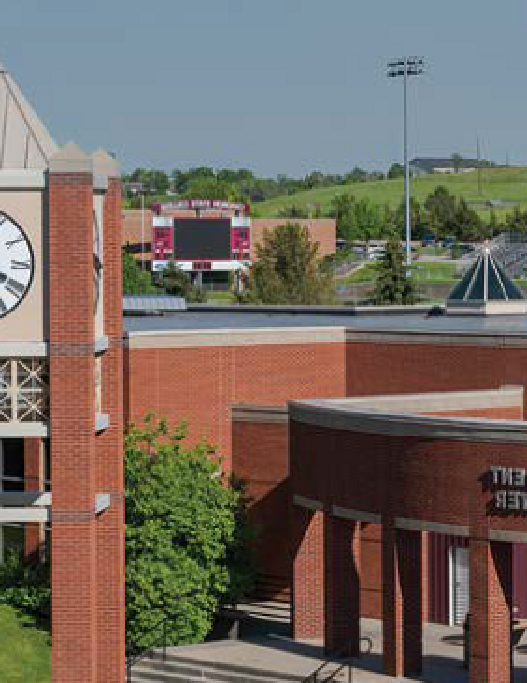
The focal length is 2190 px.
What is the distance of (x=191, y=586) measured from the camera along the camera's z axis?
164ft

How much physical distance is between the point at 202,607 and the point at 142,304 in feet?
74.9

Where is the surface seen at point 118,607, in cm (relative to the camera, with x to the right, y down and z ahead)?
(-228, 418, 3435)

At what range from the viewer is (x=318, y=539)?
1952 inches

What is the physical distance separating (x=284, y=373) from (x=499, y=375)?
6553mm

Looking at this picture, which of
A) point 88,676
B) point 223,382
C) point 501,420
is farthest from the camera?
point 223,382

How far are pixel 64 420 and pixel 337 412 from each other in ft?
51.8

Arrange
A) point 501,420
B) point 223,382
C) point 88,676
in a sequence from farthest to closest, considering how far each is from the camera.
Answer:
point 223,382 → point 501,420 → point 88,676

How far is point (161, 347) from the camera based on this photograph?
56330 mm

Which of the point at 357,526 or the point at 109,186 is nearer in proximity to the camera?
the point at 109,186

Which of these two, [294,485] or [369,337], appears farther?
[369,337]

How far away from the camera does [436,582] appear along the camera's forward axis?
2057 inches

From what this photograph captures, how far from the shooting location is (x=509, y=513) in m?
42.6

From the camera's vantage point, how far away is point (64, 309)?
104 feet

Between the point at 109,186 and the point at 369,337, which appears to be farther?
the point at 369,337

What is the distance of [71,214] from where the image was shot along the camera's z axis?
1244 inches

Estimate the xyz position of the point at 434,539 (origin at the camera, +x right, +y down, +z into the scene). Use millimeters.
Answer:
(4123, 4775, 52553)

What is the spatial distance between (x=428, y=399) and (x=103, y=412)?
15.7 meters

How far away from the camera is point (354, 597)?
47.0 m

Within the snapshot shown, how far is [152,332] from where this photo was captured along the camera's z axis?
186ft

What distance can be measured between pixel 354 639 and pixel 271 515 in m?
8.79

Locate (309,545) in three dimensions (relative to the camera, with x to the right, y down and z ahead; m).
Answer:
(1.04, 4.62, 49.47)

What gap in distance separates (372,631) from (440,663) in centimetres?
363
